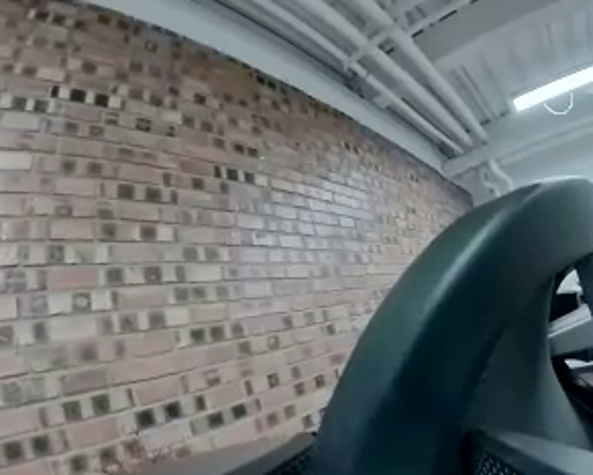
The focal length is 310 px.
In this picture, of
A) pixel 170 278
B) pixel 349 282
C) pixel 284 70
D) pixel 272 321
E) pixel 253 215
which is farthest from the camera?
pixel 284 70

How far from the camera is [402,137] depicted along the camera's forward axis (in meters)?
2.307

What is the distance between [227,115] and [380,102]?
4.419ft

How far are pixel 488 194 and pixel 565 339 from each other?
3.661 metres

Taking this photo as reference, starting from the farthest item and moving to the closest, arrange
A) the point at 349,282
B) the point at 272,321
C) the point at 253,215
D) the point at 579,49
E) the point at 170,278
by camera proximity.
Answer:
1. the point at 579,49
2. the point at 349,282
3. the point at 253,215
4. the point at 272,321
5. the point at 170,278

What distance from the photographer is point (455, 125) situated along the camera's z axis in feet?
7.404

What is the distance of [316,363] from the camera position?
1098 millimetres

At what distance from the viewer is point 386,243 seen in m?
1.681

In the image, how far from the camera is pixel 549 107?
2.168m

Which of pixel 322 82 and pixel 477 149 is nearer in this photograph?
pixel 322 82

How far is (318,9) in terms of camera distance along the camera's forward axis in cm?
128.0

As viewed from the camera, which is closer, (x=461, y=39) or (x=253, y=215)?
(x=253, y=215)

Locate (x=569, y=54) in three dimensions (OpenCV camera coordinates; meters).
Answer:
(2.184, -1.761, 1.850)

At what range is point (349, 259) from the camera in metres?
1.428

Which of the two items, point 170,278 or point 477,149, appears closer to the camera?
point 170,278

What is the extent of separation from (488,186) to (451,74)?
1264mm

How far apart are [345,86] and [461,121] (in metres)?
1.146

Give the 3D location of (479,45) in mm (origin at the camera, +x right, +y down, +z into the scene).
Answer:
(1109, -1346, 1688)

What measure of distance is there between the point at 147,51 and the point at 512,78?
9.280 feet

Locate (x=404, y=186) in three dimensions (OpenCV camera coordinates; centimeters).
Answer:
(74.3, -38.0, 209.5)

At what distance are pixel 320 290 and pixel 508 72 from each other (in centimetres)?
262.4

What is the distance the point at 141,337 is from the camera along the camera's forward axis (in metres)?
0.789

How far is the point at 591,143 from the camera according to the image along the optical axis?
2212 millimetres
